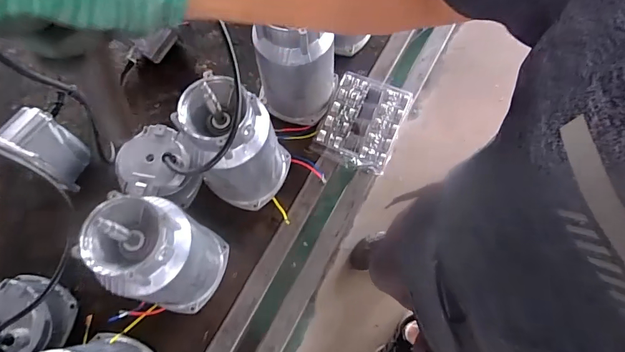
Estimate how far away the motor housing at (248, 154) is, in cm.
56.7
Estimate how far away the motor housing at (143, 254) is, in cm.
51.8
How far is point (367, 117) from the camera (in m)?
0.68
